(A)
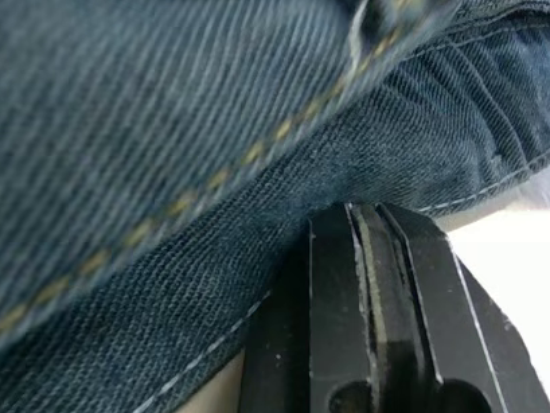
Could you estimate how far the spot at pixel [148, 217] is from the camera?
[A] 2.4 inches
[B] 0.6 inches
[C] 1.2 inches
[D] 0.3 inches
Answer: A
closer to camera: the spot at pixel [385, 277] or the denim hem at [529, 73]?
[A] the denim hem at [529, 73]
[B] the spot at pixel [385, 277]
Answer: B
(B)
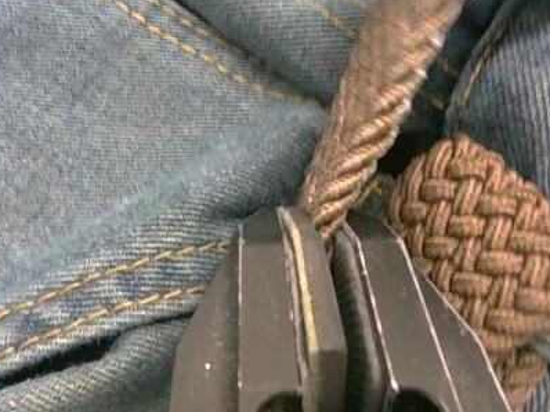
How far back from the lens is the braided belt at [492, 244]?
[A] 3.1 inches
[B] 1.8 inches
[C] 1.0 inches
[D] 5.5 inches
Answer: A
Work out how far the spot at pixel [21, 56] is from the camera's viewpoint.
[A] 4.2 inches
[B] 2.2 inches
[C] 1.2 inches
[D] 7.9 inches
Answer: A
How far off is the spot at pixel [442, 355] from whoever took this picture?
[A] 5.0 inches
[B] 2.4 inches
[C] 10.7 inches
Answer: B
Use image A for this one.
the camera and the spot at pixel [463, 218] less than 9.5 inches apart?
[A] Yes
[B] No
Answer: A
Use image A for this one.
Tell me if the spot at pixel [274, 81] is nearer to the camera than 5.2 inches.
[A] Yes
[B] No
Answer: A
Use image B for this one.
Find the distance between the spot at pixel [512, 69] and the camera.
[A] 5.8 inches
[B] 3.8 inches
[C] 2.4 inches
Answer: B
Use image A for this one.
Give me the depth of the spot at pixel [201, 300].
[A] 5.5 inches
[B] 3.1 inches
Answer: B
